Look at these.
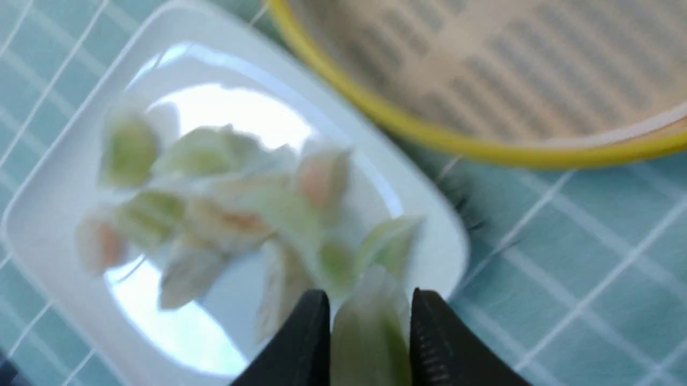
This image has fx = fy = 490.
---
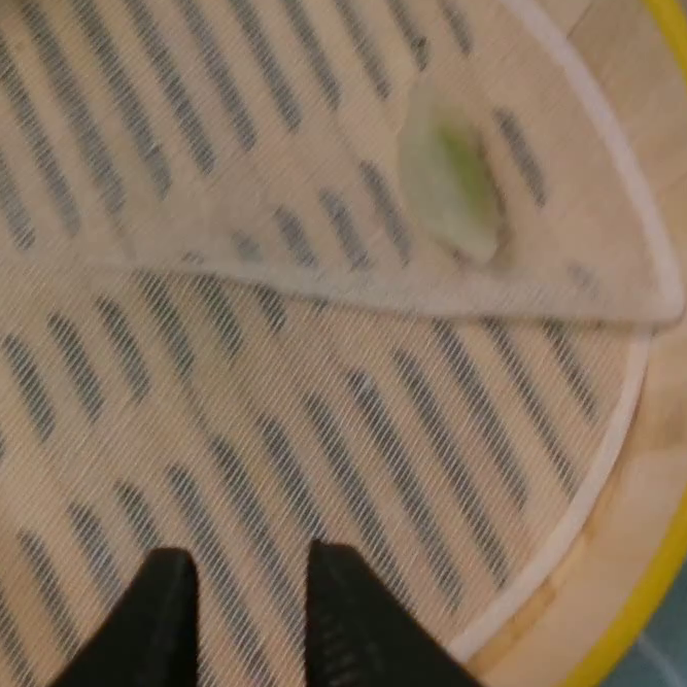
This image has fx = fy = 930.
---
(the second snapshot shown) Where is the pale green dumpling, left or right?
right

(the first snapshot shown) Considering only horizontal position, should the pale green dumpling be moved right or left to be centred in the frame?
right

